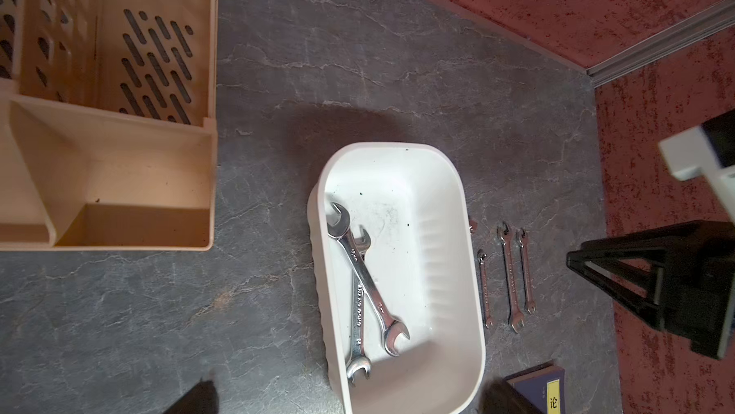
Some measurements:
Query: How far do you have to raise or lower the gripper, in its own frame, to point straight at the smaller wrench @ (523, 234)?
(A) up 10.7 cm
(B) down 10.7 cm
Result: (B)
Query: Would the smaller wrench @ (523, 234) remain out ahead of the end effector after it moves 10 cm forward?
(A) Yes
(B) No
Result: (A)
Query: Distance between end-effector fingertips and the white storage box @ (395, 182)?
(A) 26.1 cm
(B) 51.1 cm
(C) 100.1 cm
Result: (A)
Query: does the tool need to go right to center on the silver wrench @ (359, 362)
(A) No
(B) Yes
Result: (B)
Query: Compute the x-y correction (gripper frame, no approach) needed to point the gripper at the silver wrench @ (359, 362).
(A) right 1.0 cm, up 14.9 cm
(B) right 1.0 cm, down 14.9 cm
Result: (B)
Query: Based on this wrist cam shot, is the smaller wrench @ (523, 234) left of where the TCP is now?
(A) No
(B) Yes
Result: (A)
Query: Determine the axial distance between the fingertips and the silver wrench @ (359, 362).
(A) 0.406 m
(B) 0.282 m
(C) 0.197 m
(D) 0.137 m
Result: (D)
